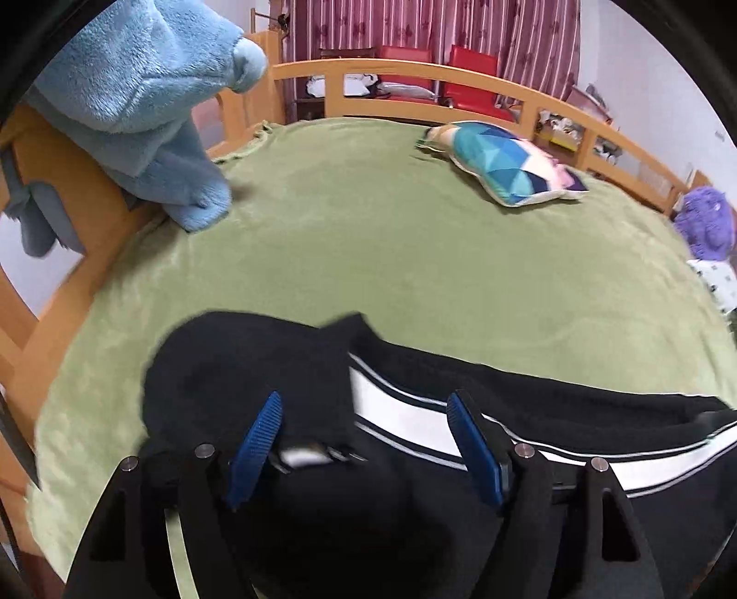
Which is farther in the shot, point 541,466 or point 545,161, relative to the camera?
point 545,161

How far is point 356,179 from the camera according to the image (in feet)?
1.62

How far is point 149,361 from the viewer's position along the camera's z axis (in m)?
0.23

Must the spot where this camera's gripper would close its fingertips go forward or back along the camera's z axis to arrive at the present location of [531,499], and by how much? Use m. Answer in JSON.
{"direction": "back", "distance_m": 0.079}

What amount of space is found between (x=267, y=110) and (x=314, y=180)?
54.0cm

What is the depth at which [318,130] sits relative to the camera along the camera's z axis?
705 millimetres

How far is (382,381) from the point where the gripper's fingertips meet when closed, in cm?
8.5

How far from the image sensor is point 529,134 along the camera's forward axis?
0.69 meters

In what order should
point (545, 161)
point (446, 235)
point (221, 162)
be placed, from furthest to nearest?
point (221, 162), point (545, 161), point (446, 235)

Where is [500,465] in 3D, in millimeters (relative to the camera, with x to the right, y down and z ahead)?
(39, 41, 67)

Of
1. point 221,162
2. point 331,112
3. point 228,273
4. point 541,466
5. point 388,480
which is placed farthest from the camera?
point 331,112

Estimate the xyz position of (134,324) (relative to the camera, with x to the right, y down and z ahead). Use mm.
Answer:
(-280, 4, 261)

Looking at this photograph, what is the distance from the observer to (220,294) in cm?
29.7

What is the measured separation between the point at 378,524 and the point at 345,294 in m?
0.22

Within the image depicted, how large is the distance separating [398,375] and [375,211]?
28.9 centimetres

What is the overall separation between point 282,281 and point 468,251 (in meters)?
0.24

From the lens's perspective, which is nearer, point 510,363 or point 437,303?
point 510,363

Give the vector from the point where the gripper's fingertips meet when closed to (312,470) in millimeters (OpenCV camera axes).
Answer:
(-34, 64, 36)

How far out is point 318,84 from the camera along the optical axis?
1258mm

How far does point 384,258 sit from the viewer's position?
34.1cm

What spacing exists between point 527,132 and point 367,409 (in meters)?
1.02

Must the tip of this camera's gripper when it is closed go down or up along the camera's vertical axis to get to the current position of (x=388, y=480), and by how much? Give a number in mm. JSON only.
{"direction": "down", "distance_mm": 70}

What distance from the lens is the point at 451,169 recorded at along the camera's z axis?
0.55m

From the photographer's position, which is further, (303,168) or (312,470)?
(303,168)

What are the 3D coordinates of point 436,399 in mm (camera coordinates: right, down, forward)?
(55, 60, 206)

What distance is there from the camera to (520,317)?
287mm

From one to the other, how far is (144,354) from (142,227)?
0.28 metres
